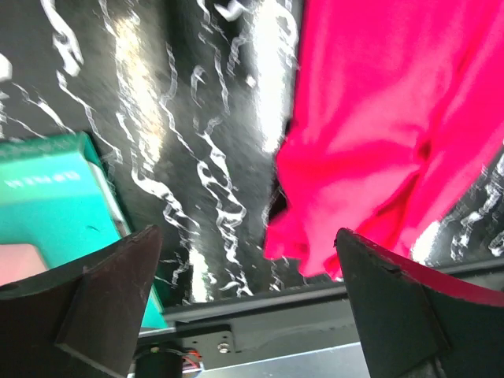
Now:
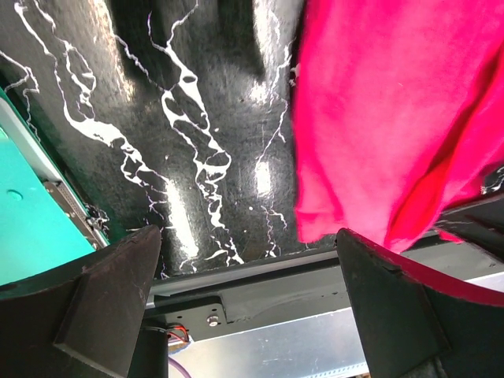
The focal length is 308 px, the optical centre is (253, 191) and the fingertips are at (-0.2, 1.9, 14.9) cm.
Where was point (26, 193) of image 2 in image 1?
[101, 229]
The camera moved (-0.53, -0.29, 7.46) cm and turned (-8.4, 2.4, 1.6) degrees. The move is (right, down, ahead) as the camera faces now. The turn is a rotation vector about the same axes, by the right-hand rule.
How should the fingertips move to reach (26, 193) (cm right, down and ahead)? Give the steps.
Match in image 1: (101, 229)
Lens distortion: small
Without the rotation = (101, 229) rotated by (8.4, -2.4, -1.6) degrees = (86, 188)
Shift in x = 86 - 26 = 60 px
Pixels from centre = 86 - 253 = -167 px
Depth = (focal length * move right - pixels from centre * move ahead) / shift = (308 * (-0.53) - (-167) * 7.46) / 60 = (-163.24 - (-1245.82)) / 60 = 1082.58 / 60 = 18.0 cm
Right of the camera: about -13.5 cm
Down from the camera: about 0.1 cm
Offset = (right, down, depth) - fingertips = (-13.5, 0.1, 18.0) - (-0.2, 1.9, 14.9) = (-13.3, -1.8, 3.1) cm
If I closed now, would that point be between the fingertips? no
